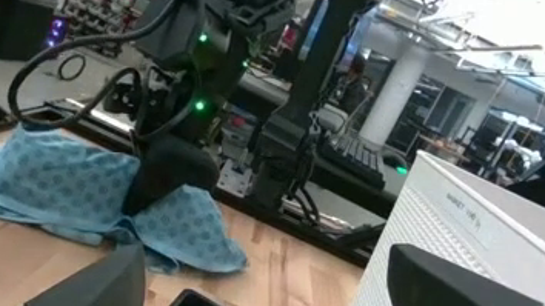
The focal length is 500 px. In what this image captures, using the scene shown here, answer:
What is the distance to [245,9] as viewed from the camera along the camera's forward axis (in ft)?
1.544

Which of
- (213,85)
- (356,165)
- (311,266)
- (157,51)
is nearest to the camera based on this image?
(157,51)

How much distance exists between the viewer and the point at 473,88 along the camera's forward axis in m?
4.927

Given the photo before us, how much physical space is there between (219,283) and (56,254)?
17.2 cm

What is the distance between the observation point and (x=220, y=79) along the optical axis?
47.5 centimetres

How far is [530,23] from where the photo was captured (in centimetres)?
472.1

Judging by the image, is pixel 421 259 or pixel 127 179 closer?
pixel 421 259

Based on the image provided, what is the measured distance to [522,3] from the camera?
4.700 m

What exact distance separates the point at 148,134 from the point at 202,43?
0.103m

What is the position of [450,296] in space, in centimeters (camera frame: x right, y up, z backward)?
(2.9, -2.4, -8.5)

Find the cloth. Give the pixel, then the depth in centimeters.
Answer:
(62, 179), 46.2 centimeters

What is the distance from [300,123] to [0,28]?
438.0cm

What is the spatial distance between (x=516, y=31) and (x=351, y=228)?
4.567 m

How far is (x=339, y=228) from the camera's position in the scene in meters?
0.854

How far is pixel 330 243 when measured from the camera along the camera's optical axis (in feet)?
2.552

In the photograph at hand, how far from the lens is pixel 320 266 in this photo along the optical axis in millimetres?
704

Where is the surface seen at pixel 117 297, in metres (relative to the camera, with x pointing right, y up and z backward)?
(-0.026, -0.025, -0.082)

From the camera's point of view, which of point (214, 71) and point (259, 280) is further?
point (259, 280)
